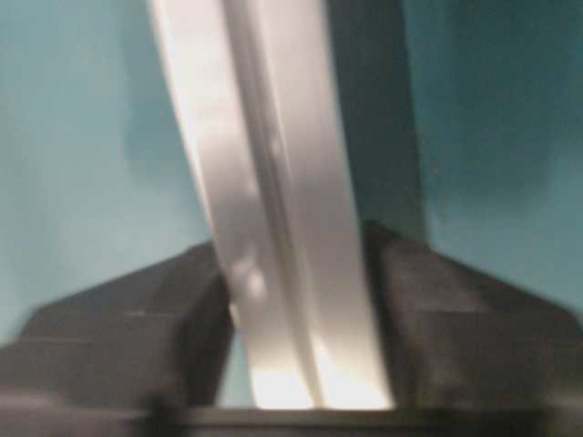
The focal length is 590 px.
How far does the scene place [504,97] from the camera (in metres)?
0.156

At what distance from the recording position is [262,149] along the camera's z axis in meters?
0.117

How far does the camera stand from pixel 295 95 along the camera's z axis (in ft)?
0.369

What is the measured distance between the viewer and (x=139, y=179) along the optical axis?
0.170 meters

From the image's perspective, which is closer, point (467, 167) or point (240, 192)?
point (240, 192)

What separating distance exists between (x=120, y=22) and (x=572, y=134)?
0.403 feet

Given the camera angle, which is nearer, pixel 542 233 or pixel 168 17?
pixel 168 17

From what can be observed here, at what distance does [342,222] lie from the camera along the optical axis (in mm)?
119

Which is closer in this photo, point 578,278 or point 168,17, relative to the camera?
point 168,17

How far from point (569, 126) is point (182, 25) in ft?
0.351

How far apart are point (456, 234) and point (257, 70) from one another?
0.085 m

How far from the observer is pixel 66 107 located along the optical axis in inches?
6.38

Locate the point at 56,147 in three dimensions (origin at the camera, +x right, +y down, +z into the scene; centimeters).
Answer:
(-6.5, -2.2, 16.7)

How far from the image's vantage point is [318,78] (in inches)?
4.37

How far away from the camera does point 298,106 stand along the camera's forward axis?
11.3 cm

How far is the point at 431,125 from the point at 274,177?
59 mm

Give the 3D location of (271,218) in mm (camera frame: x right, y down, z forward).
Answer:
(-3, -2, 120)

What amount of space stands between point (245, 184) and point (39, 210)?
8.6 cm

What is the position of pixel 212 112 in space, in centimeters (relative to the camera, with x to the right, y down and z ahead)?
(-1.4, -2.2, 11.4)

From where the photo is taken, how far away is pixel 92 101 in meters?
0.161

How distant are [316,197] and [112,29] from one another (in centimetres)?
7.7
